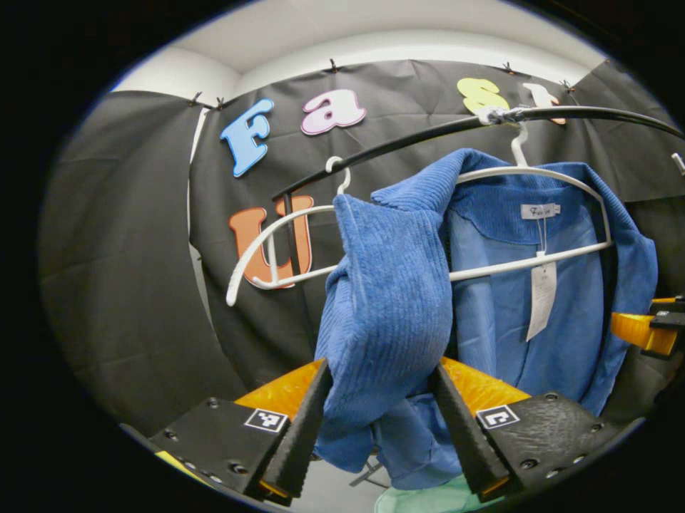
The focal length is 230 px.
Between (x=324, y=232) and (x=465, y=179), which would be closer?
(x=465, y=179)

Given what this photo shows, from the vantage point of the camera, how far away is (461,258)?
0.159 m

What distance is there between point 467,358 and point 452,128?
25.0 centimetres

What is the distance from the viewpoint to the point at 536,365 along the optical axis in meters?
0.168

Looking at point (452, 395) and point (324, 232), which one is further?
point (324, 232)

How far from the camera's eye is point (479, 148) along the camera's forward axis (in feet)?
1.686

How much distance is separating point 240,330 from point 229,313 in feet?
0.239

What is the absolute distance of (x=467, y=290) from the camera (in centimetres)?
15.6

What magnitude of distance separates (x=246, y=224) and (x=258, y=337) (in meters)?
0.413

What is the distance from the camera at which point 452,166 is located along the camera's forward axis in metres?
0.133

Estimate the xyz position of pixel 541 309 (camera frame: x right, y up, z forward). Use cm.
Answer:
(18.7, -5.8, 15.2)

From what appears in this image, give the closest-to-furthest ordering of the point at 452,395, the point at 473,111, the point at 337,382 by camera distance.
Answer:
1. the point at 452,395
2. the point at 337,382
3. the point at 473,111

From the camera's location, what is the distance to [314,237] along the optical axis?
2.055ft

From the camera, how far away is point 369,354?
85 millimetres

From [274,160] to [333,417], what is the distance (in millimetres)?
740

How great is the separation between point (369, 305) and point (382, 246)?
0.028 m

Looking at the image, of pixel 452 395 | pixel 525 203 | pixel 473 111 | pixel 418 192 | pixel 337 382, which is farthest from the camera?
pixel 473 111

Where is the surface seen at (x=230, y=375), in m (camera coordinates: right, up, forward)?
(-0.429, -0.476, 0.652)

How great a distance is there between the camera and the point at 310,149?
24.58 inches

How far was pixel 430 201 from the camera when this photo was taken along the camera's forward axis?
116 millimetres

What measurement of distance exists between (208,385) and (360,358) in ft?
2.633

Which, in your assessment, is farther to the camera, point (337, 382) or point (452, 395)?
point (337, 382)

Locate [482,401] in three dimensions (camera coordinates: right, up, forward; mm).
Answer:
(54, -69, 63)
